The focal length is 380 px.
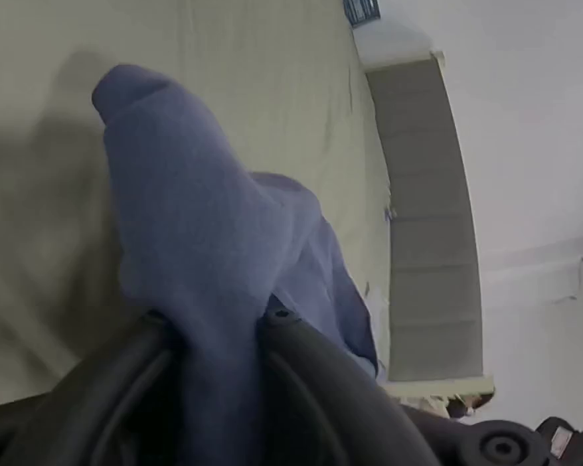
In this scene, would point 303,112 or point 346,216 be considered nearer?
point 303,112

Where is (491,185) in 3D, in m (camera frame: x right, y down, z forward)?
(1.331, -0.243, 2.308)

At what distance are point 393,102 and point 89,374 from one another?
1402mm

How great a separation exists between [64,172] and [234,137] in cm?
14.2

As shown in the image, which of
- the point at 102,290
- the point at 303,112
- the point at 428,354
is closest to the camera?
the point at 102,290

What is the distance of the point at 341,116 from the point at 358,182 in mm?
174

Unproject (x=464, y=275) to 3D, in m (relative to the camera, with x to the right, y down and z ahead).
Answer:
(0.511, 0.145, 1.066)

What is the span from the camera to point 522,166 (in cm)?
213.6

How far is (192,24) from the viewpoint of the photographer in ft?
0.609

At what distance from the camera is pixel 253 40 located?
0.899ft

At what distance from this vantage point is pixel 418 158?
3.998 ft

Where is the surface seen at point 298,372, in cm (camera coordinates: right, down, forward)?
(0.2, 2.9, 7.8)

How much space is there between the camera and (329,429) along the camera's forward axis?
0.065 m

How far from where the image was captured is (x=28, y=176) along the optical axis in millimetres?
95

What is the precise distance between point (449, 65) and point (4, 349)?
1.727 metres

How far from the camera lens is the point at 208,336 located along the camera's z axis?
8.9cm

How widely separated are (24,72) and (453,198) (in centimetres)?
121.5

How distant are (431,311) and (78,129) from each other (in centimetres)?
109.7

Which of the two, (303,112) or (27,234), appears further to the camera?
(303,112)

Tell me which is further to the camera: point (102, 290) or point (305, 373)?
point (102, 290)

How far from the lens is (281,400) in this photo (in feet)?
0.268

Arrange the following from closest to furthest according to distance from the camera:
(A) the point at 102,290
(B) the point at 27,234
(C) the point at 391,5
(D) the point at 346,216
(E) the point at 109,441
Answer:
(E) the point at 109,441 → (B) the point at 27,234 → (A) the point at 102,290 → (D) the point at 346,216 → (C) the point at 391,5

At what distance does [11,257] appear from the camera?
0.293 ft
